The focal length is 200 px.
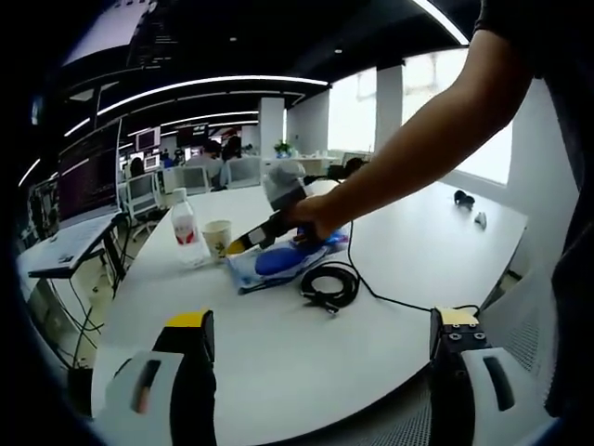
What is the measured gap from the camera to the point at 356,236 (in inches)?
21.84

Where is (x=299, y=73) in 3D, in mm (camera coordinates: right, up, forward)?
(-403, 3696, 3590)

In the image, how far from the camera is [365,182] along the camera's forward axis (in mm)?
253

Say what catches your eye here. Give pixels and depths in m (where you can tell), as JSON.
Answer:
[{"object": "coiled black cable", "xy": [328, 286]}, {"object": "blue pack", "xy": [277, 262], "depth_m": 0.404}, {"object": "cup", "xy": [217, 238], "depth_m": 0.380}]

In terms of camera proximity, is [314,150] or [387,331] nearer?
[387,331]

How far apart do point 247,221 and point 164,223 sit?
0.38 m

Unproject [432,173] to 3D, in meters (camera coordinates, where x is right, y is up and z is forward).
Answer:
(0.149, 0.071, 0.212)

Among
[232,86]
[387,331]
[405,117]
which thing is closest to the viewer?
[387,331]

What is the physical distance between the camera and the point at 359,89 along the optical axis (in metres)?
3.21

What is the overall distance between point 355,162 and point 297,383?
2.88m

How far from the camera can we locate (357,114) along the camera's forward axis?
347.1 centimetres

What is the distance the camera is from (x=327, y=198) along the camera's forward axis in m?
0.29

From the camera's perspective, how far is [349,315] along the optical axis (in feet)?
0.95

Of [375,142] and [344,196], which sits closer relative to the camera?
[344,196]

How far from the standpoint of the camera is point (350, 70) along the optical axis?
3166 mm

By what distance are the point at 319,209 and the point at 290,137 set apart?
6912mm

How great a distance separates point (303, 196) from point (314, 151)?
5403mm

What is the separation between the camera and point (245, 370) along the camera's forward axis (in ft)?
0.63
